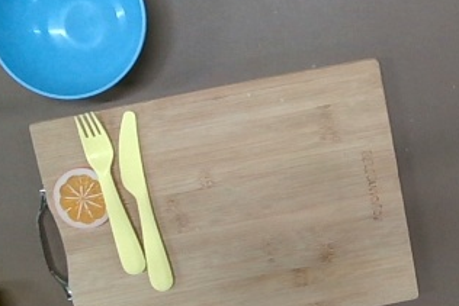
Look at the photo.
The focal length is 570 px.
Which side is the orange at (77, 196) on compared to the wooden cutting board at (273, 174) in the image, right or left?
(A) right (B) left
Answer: (B)
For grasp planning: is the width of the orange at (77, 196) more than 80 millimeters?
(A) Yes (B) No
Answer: (B)
